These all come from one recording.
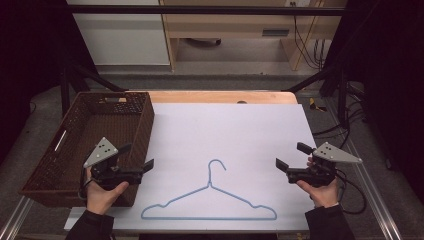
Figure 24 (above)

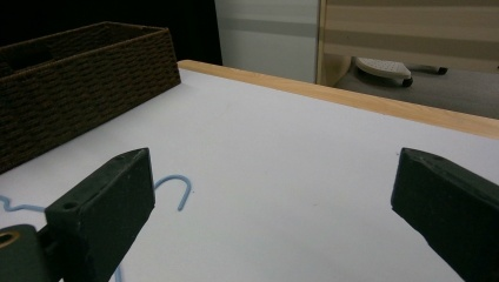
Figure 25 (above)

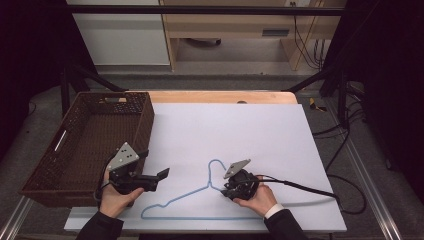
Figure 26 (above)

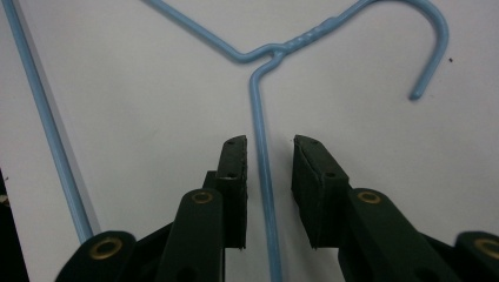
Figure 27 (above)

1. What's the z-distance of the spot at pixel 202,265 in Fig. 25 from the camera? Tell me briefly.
Around 23.5 centimetres.
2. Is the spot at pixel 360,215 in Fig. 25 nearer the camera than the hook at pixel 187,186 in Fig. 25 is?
yes
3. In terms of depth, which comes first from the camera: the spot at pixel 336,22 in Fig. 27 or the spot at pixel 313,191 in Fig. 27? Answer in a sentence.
That would be the spot at pixel 313,191 in Fig. 27.
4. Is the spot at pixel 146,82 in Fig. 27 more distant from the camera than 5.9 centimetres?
yes
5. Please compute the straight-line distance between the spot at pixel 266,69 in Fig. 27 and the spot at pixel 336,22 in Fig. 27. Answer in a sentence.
I'd say 4.6 centimetres.
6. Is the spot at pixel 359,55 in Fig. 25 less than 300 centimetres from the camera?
yes
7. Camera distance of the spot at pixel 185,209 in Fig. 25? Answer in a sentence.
I'd say 28.9 centimetres.
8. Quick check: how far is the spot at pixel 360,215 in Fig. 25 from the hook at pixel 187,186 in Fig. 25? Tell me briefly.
Straight line: 19.7 centimetres.
